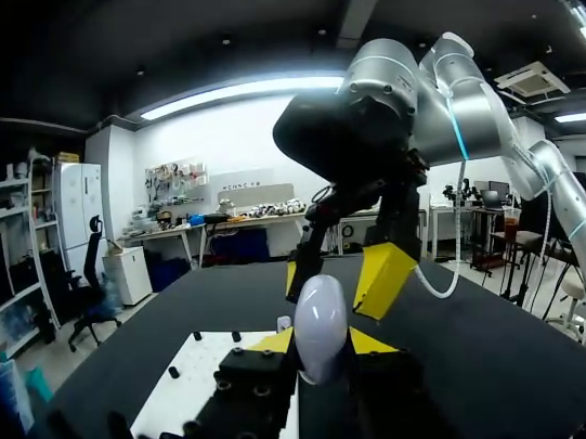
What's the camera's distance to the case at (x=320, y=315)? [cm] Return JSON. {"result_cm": 10}
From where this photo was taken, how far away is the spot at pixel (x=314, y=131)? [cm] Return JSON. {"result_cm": 16}
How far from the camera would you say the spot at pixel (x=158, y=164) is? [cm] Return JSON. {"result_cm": 314}
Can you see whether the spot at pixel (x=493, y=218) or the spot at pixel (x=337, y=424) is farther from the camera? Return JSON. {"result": "spot at pixel (x=493, y=218)"}
